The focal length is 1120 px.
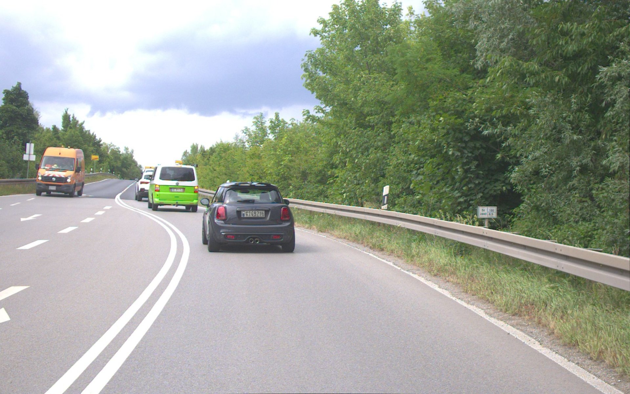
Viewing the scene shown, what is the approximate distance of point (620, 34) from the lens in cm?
2032

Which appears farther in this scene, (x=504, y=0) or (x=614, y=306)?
(x=504, y=0)

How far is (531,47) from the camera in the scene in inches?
926

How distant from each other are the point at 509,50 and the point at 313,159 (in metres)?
25.2

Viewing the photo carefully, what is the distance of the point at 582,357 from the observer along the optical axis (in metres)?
9.38

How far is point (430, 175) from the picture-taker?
2779 centimetres

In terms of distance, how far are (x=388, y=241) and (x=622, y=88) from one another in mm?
6720

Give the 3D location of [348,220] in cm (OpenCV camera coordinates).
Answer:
(98, 74, 3051)

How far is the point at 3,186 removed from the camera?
58.0m

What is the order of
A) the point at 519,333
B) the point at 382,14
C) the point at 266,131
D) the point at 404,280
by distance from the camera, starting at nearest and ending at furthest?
the point at 519,333, the point at 404,280, the point at 382,14, the point at 266,131

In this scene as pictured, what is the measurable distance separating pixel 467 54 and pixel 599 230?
38.9ft

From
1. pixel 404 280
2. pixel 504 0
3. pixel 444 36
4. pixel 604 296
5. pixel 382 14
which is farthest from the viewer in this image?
pixel 382 14

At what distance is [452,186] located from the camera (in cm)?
2747

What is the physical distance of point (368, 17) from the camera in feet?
120

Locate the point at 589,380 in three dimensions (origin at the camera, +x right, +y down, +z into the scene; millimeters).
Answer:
(2072, 1390, 8410)

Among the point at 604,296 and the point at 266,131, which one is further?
the point at 266,131

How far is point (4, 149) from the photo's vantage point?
64.5 metres

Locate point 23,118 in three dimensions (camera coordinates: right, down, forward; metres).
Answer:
(-19.51, -5.02, 75.90)

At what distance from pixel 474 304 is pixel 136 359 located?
5.24m

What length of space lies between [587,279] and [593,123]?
8295 mm

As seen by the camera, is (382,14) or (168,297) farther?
(382,14)

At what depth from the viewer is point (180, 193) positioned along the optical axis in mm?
45670

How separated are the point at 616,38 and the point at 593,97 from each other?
124 cm
